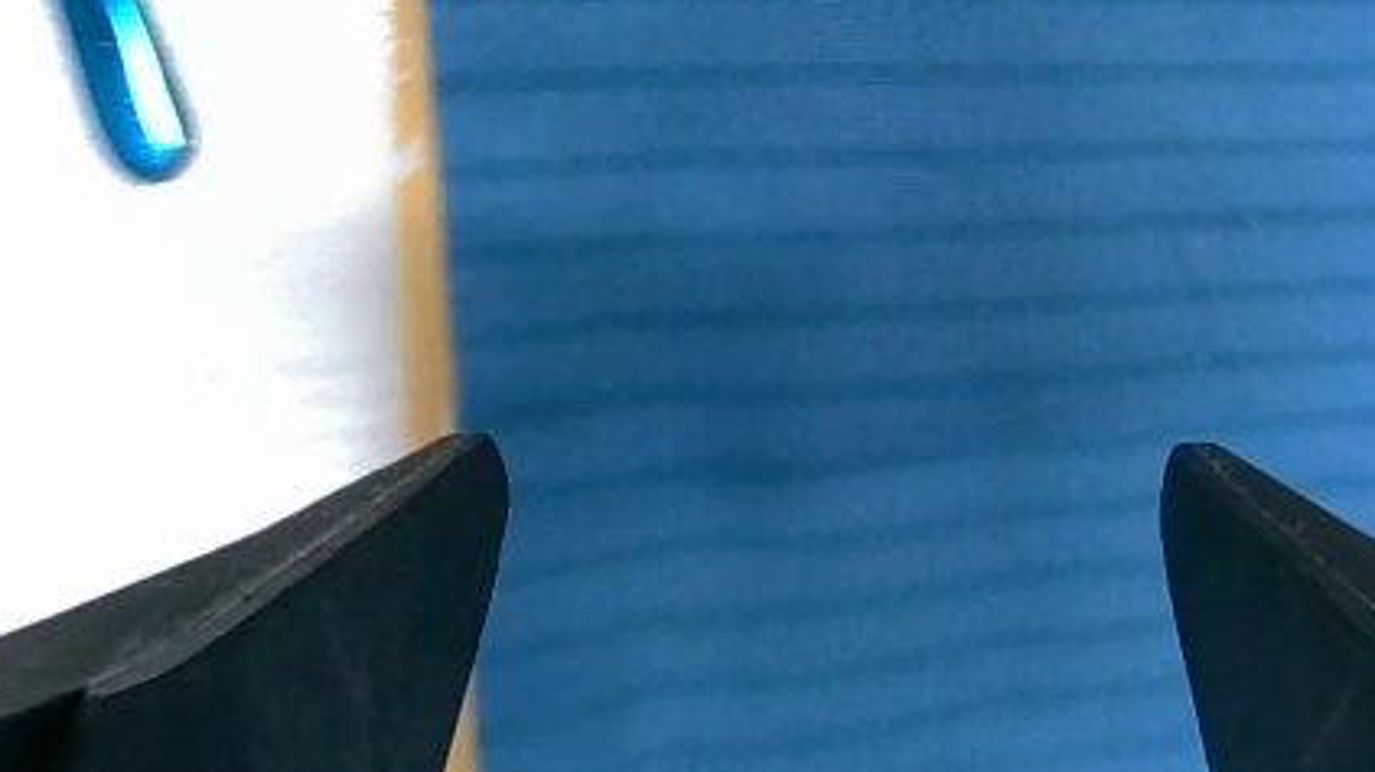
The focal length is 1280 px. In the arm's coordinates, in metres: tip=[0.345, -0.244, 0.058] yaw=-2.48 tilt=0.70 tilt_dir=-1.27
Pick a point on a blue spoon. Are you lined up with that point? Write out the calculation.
Blue spoon: at (128, 79)
Where the gripper would land if lowered straight down: (760, 365)
Offset right in the image ≈ -0.082 m
Offset up in the image ≈ 0.043 m
Image right, in the arm's axes = (cos(yaw), sin(yaw)) = (cos(-2.48), sin(-2.48)) = (-0.789, -0.614)
Image up, in the arm's axes = (-sin(yaw), cos(yaw)) = (0.614, -0.789)
Move = offset right × image right + offset up × image up = -0.082 × (-0.789, -0.614) + 0.043 × (0.614, -0.789) = (0.091, 0.016) m
Goal = tip + move = (0.345, -0.244) + (0.091, 0.016) = (0.436, -0.228) m
Length of the move = √(0.091² + 0.016²) = 0.092 m
Lined up (within 0.02 m)? 0.092 ≥ 0.02, so no
